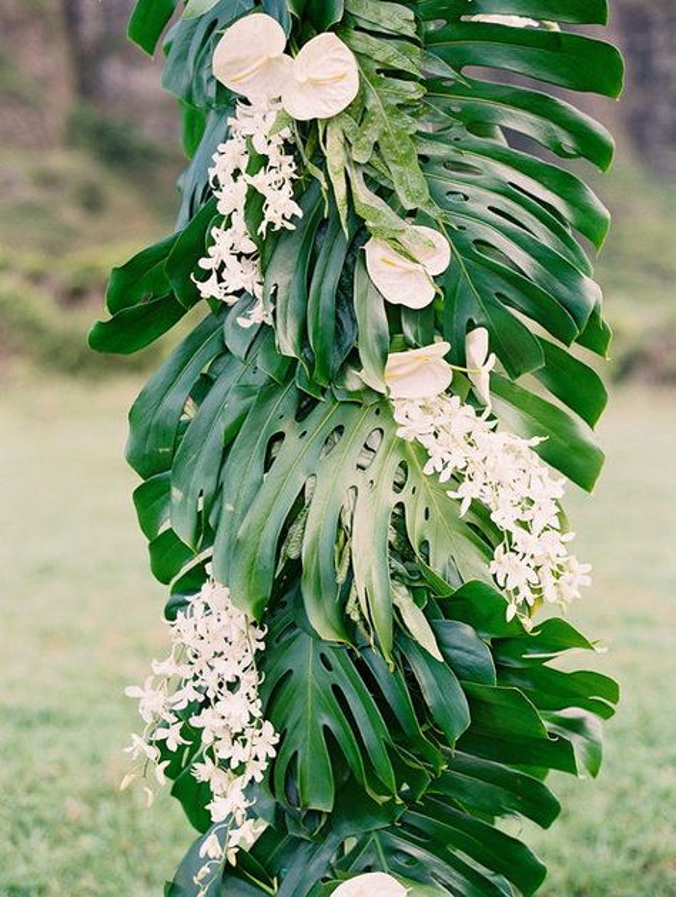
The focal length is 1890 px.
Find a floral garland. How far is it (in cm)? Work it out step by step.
Pixel: (210, 710)
Edge pixels: (204, 585), (218, 856)
Apparent span = √((218 − 204)² + (856 − 585)²) = 271 px
Physical span ≈ 35.9 cm
Depth = focal length × physical span ÷ apparent span = 1890 × 35.9 ÷ 271 = 250.4 cm
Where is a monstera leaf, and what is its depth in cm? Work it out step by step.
Pixel: (333, 498)
Edge pixels: (227, 464), (484, 572)
Apparent span = √((484 − 227)² + (572 − 464)²) = 279 px
Physical span ≈ 36.4 cm
Depth = focal length × physical span ÷ apparent span = 1890 × 36.4 ÷ 279 = 246.6 cm
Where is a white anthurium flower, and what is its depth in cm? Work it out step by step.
Pixel: (321, 80)
Edge pixels: (298, 120), (341, 40)
Apparent span = √((341 − 298)² + (120 − 40)²) = 91 px
Physical span ≈ 11.3 cm
Depth = focal length × physical span ÷ apparent span = 1890 × 11.3 ÷ 91 = 234.7 cm
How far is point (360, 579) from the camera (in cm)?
239.2
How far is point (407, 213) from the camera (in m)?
2.454
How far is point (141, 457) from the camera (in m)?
2.618
